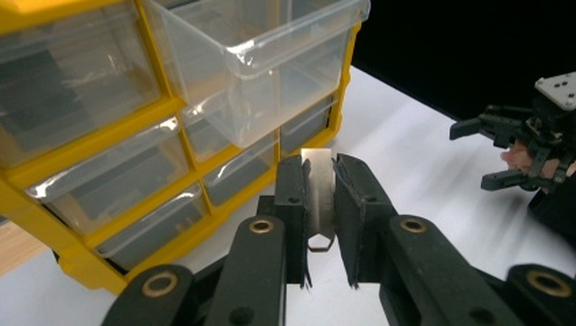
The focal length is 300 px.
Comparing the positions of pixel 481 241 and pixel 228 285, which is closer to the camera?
pixel 228 285

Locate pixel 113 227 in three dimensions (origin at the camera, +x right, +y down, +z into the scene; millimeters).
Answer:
(-163, 60, 272)

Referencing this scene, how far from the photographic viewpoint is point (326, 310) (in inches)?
13.53

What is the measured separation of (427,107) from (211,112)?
0.50m

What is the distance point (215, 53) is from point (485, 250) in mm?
425

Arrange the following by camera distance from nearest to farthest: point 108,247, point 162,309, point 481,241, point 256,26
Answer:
point 162,309 < point 256,26 < point 108,247 < point 481,241

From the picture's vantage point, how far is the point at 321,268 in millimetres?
374

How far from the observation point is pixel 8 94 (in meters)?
0.17

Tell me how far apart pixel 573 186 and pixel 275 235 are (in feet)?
1.43

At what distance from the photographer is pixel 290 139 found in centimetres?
43.3

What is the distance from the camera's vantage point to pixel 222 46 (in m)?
0.15

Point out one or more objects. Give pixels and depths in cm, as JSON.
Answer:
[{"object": "open drawer", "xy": [272, 61], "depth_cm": 15.9}]

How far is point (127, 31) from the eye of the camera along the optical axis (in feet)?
0.63

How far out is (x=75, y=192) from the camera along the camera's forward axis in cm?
23.0

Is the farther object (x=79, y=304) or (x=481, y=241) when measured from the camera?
(x=481, y=241)

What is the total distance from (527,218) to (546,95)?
19.6 centimetres

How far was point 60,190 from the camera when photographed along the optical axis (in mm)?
209

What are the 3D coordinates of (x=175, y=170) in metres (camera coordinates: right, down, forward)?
(-0.114, 0.007, 0.298)
